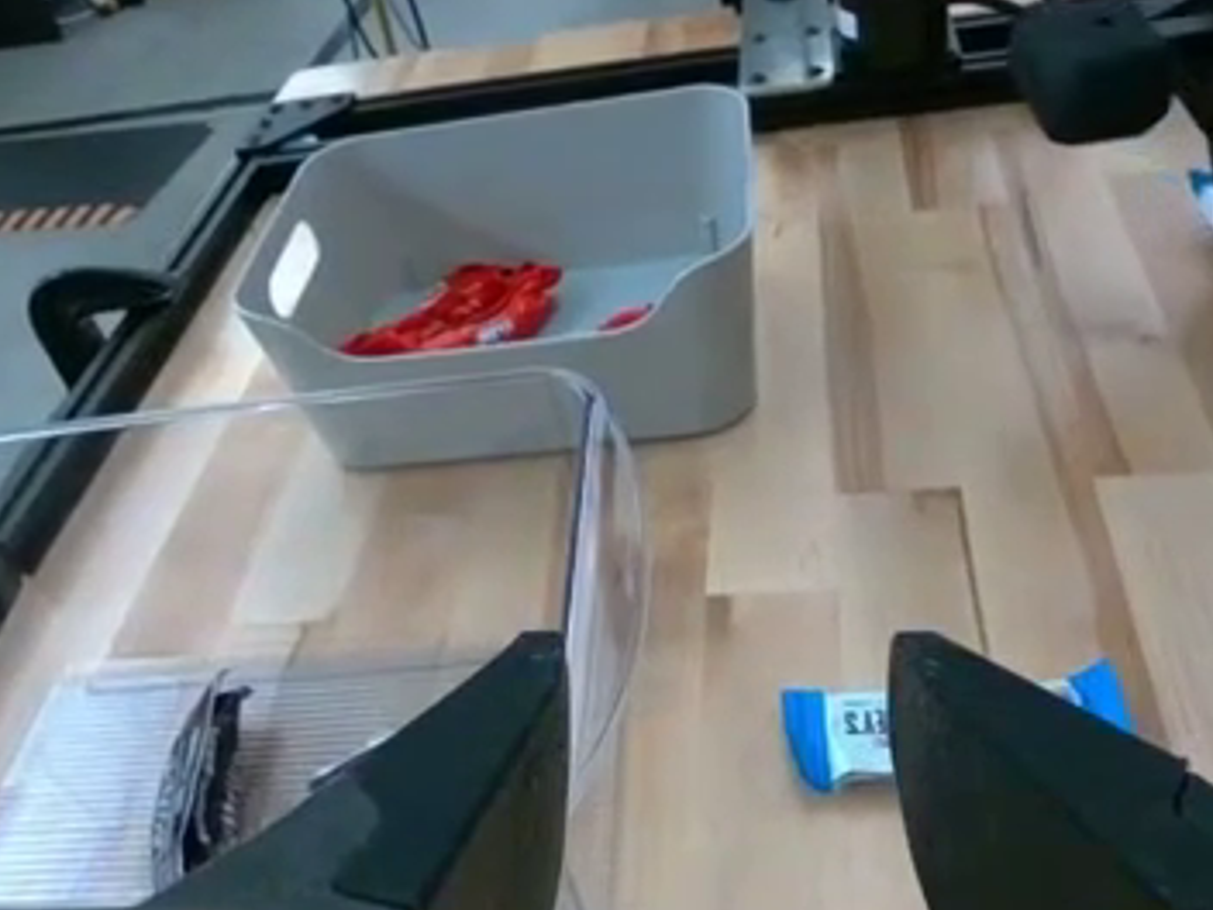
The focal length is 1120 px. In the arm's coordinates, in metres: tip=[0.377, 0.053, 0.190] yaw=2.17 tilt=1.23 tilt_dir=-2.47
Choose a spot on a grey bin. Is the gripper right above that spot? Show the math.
Grey bin: pixel (601, 184)
Going straight down, the gripper lands: below the image
Offset right in the image ≈ -0.049 m
Offset up in the image ≈ 0.393 m
Image right, in the arm's axes = (cos(yaw), sin(yaw)) = (cos(2.17), sin(2.17)) = (-0.564, 0.826)
Image up, in the arm's axes = (-sin(yaw), cos(yaw)) = (-0.826, -0.564)
Move = offset right × image right + offset up × image up = -0.049 × (-0.564, 0.826) + 0.393 × (-0.826, -0.564) = (-0.297, -0.262) m
Target = tip + move = (0.377, 0.053) + (-0.297, -0.262) = (0.080, -0.209) m
Distance to move = √((-0.297)² + (-0.262)²) = 0.396 m
Lined up (within 0.02 m)? 0.396 ≥ 0.02, so no
